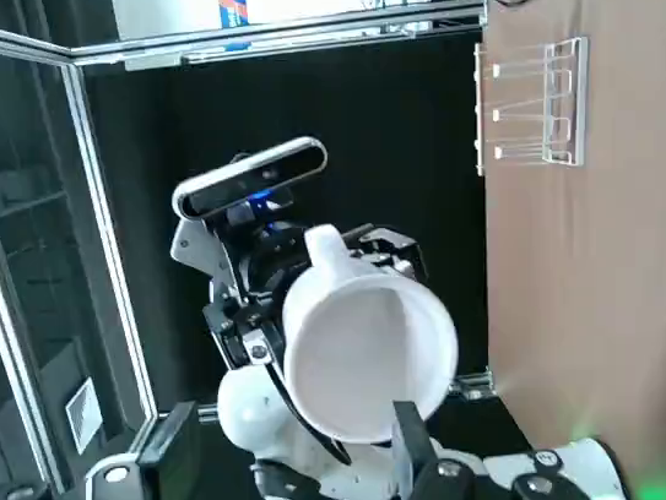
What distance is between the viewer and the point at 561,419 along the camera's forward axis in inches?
43.59

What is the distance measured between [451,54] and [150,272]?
109.1 centimetres

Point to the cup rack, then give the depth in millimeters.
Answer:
(531, 101), 1060 millimeters

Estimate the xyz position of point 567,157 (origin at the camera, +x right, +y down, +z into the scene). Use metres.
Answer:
(0.464, -0.184, 0.947)

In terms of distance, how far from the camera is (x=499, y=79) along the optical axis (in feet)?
3.997

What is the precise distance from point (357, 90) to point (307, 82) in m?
0.143

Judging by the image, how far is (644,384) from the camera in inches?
31.08

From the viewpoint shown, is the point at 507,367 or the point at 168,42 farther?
the point at 507,367

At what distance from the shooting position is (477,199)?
1428mm

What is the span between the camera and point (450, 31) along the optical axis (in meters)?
1.310

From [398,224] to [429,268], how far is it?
0.181 meters

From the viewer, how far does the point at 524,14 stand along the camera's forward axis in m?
1.065

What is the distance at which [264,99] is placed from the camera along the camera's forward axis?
1.332 meters

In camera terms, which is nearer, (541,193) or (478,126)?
(541,193)

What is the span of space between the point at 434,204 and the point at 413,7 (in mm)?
546

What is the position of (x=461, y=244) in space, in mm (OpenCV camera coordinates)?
(394, -17, 1466)

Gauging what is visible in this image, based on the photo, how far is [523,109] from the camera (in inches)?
43.46

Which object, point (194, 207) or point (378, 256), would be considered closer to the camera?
point (378, 256)
